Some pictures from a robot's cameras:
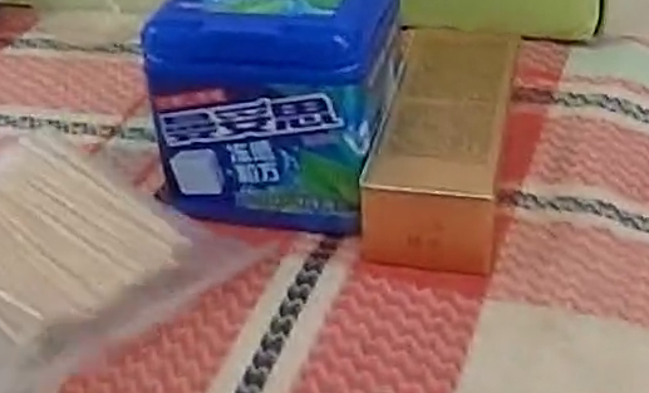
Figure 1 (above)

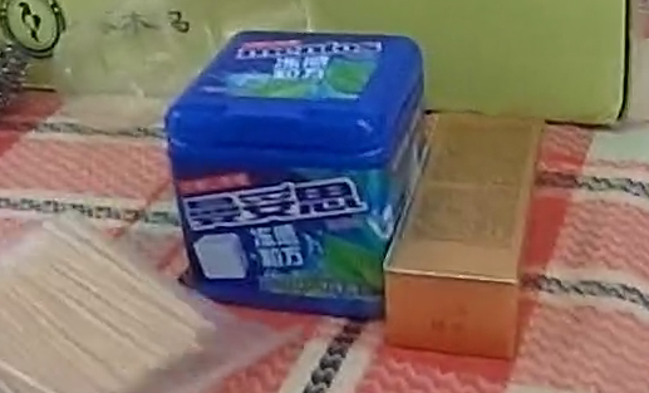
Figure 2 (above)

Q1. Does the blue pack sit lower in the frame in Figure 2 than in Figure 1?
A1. yes

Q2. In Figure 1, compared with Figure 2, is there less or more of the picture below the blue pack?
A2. more

